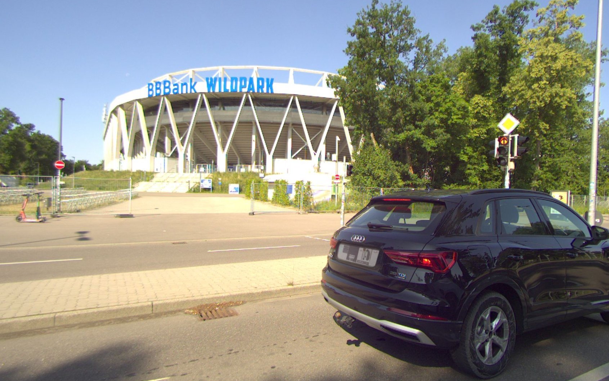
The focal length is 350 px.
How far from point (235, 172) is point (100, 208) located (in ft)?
152

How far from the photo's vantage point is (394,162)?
35.1m

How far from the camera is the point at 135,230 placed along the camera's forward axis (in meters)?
14.2

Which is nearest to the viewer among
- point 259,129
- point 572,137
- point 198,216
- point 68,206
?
point 198,216

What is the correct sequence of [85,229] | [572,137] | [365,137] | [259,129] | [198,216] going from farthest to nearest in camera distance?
[259,129] > [572,137] > [365,137] > [198,216] > [85,229]

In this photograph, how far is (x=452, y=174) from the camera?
3732 cm

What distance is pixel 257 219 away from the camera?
19.1m

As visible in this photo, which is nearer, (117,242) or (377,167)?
(117,242)

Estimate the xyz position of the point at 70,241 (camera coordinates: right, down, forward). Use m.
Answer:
(-7.41, 1.56, 11.54)

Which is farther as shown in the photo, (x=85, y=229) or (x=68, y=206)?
(x=68, y=206)

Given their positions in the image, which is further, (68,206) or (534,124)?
(534,124)

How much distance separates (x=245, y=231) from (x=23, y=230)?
791 cm

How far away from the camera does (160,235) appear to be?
13251 mm

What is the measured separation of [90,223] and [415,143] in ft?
94.2

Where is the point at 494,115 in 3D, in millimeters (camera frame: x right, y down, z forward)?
(5343, -2024, 9781)

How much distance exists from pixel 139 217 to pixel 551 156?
1822 inches

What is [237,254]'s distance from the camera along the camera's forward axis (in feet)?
29.4

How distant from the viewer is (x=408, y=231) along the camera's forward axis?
2.99 meters

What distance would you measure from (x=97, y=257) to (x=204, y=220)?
9.84 meters

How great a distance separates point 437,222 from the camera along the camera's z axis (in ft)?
9.89

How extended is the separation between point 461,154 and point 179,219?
2742 cm

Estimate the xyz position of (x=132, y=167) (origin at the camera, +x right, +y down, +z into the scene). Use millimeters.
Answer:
(-35692, -4512, 75475)

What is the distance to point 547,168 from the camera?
4431 centimetres
